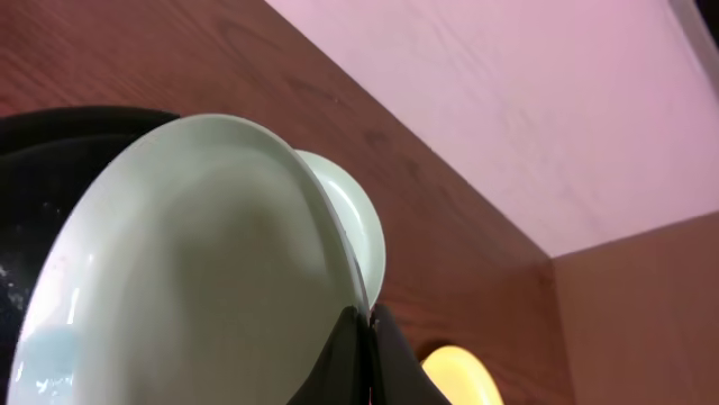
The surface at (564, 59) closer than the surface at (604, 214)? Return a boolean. True
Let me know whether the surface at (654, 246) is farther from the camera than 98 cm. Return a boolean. False
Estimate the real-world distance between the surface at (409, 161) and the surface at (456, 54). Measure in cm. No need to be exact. Roughly 17 cm in a straight line.
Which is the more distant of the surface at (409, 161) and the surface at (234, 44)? Looks like the surface at (409, 161).
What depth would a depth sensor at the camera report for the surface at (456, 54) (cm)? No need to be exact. It's 50 cm away.
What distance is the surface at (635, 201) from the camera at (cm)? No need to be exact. It's 64 cm away.
